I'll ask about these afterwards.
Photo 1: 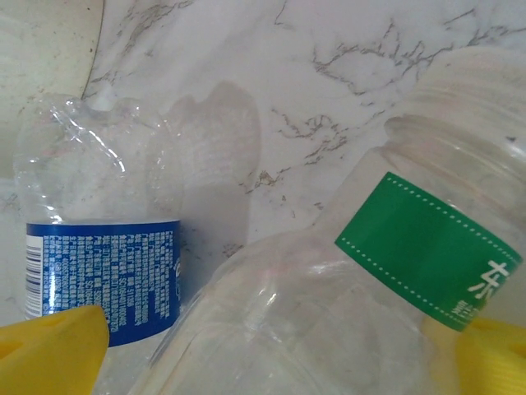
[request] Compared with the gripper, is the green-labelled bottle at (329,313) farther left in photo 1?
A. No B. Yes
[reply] A.
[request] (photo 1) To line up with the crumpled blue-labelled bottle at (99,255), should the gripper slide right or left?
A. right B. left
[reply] B.
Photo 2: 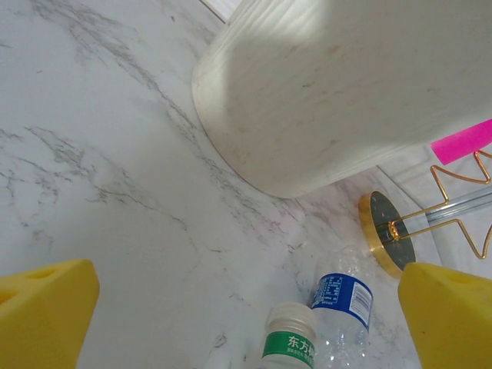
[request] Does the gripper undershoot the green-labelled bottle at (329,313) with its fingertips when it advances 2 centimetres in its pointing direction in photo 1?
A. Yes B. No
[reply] B.
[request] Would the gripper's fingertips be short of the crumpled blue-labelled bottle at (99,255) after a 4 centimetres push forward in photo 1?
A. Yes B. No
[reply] B.
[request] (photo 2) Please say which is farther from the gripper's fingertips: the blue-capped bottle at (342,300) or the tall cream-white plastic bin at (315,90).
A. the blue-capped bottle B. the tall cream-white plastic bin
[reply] A.
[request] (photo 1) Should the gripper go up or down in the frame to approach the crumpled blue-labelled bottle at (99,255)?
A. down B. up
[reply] B.
